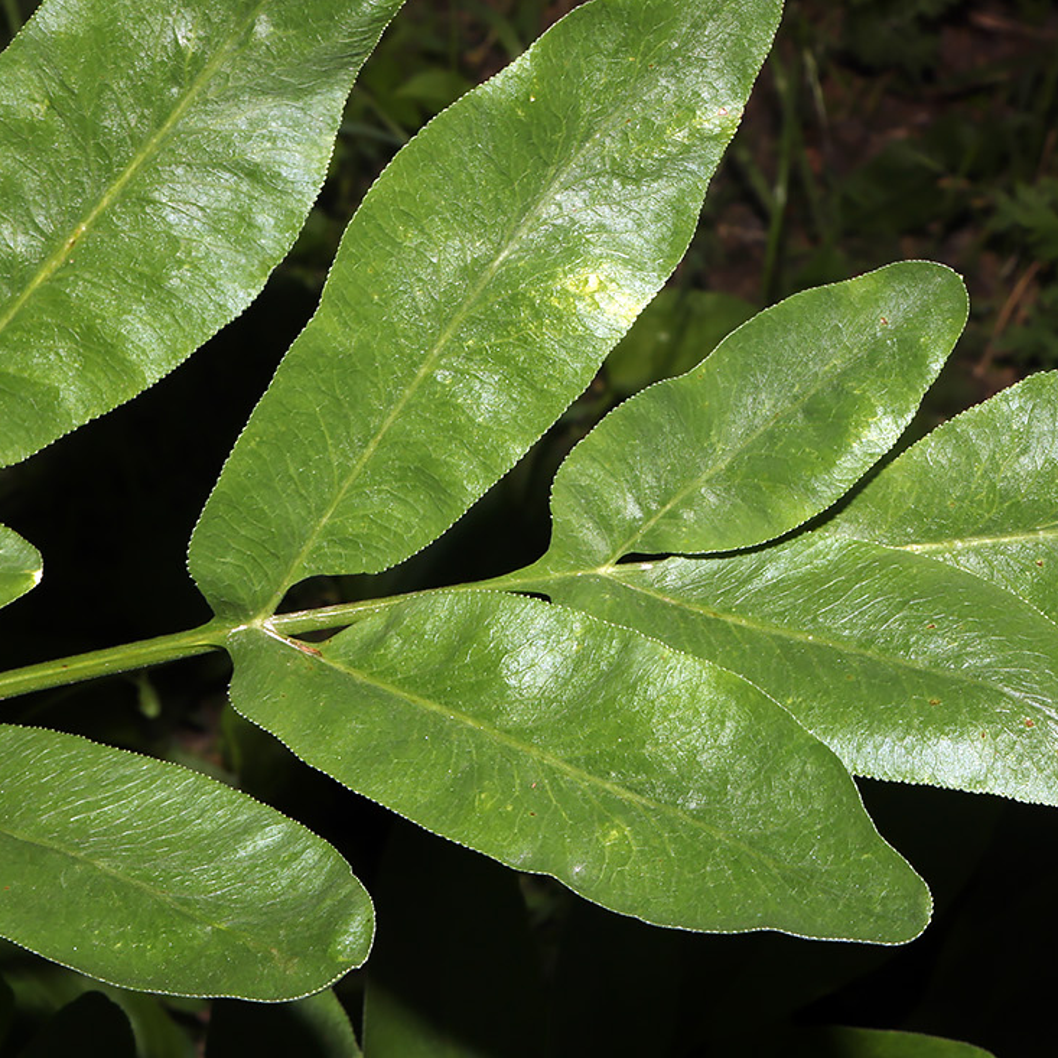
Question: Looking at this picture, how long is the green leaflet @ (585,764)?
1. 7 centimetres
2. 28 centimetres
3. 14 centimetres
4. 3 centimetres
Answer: 1

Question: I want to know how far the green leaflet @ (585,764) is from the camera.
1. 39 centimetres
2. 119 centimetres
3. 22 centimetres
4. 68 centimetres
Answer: 3

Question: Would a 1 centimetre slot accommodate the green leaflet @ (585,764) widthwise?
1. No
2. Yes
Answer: 1

